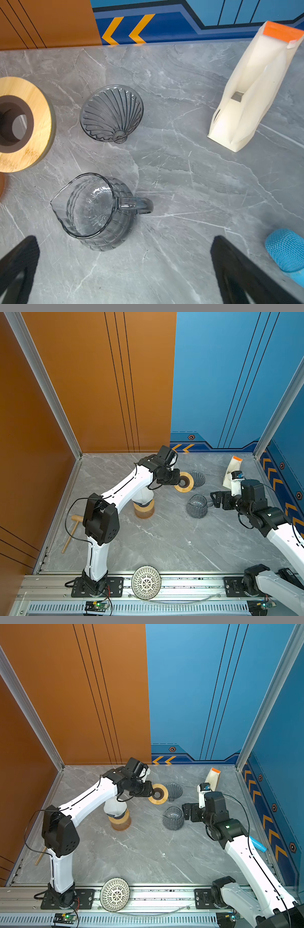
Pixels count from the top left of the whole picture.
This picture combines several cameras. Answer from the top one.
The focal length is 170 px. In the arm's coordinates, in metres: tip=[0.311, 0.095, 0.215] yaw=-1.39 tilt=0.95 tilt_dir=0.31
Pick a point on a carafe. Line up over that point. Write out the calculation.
Carafe: at (92, 208)
Spot straight below the gripper: (148, 241)
Error right in the picture ~ -0.095 m
Error up in the picture ~ 0.051 m
Picture right, in the arm's axes = (cos(yaw), sin(yaw)) = (cos(-1.39), sin(-1.39)) = (0.180, -0.984)
Picture up, in the arm's axes = (-sin(yaw), cos(yaw)) = (0.984, 0.180)
Move = error right * picture right + error up * picture up = -0.095 * (0.180, -0.984) + 0.051 * (0.984, 0.180) = (0.033, 0.103) m
Goal = tip + move = (0.311, 0.095) + (0.033, 0.103) = (0.344, 0.198) m
Distance to move = sqrt(0.033**2 + 0.103**2) = 0.108 m
Already lined up (within 0.02 m)? 0.108 >= 0.02, so no
